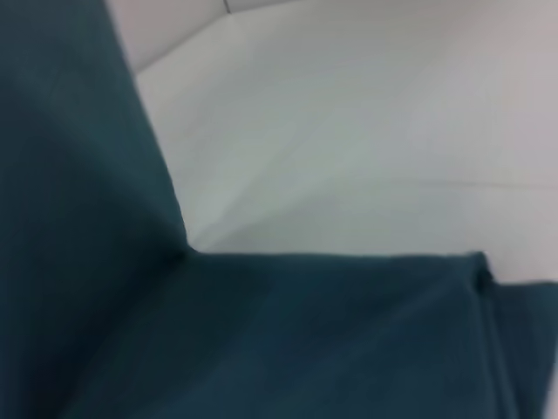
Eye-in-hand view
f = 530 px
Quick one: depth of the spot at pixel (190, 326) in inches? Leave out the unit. 14.5
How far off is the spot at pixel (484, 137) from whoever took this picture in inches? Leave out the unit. 17.3
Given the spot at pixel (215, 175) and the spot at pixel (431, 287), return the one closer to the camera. spot at pixel (431, 287)
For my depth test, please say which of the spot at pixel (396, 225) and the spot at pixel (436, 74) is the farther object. spot at pixel (436, 74)
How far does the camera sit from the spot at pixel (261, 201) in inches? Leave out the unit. 18.8
